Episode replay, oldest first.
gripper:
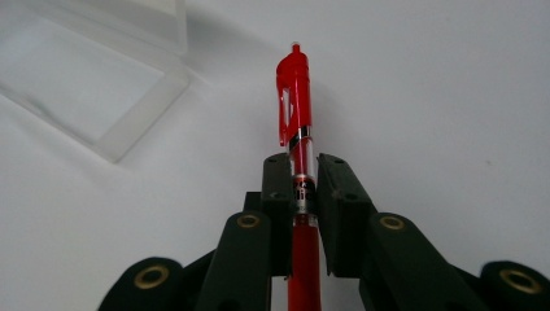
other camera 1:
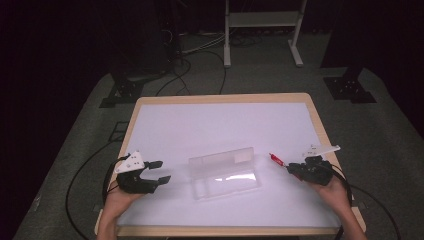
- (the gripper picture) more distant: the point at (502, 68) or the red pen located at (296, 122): The point at (502, 68).
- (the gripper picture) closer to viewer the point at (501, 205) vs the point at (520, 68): The point at (501, 205).
